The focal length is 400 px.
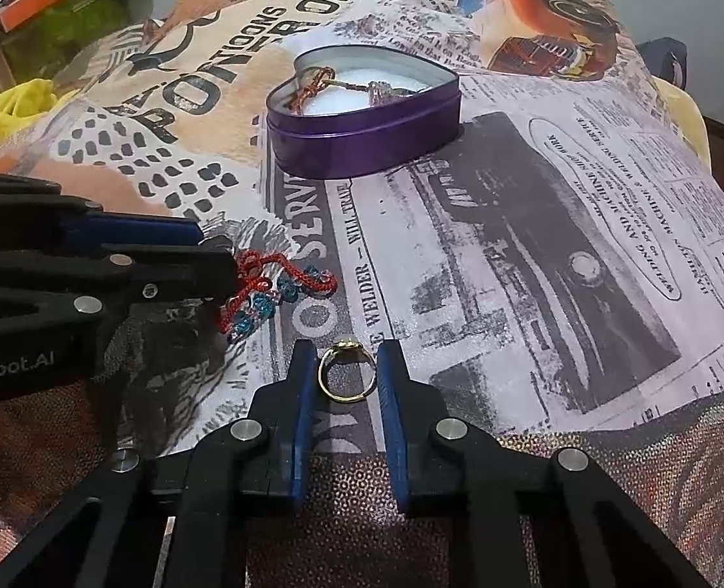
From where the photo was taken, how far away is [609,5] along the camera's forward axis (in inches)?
17.94

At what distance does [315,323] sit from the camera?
13.4cm

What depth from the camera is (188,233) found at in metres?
0.146

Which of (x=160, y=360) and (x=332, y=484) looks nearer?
(x=332, y=484)

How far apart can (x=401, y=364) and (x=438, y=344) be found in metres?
0.022

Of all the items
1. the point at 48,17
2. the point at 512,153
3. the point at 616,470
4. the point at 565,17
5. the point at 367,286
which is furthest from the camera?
the point at 48,17

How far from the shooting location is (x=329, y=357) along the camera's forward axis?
125mm

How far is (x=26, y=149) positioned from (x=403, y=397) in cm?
24.1

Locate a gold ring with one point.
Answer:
(346, 373)

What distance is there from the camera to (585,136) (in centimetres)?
19.3

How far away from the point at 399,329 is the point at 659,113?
343 millimetres

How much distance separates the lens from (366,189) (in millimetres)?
174

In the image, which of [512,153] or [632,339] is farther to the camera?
[512,153]

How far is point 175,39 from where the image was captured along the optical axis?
268 mm

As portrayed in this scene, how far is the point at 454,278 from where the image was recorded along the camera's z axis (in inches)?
5.49

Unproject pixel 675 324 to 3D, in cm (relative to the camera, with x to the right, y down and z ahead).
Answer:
(12.0, 1.5, 11.8)

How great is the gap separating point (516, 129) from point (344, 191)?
0.354 ft

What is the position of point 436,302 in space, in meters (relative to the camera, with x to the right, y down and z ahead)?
(0.025, 0.003, 0.134)
